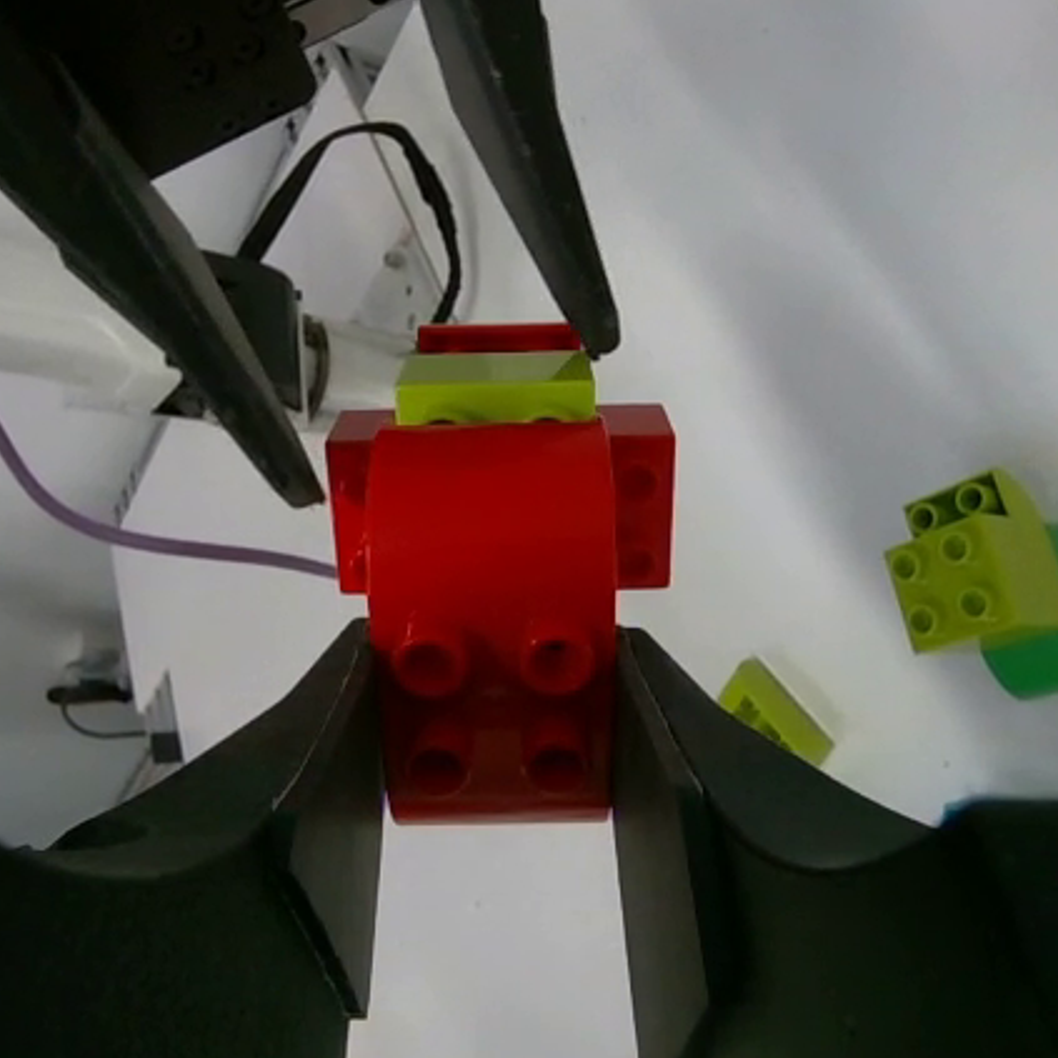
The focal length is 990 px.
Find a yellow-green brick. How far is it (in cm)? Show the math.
Position in the image: (446, 388)
Opposite edges: (396, 388), (594, 388)
Size in the image = 594 − 396 = 198 px
Real size ≈ 3.1 cm
Depth = focal length × real size ÷ size in the image = 990 × 3.1 ÷ 198 = 15.5 cm
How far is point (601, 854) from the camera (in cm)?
44.4
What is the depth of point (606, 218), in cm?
48.4
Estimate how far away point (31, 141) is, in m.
0.132
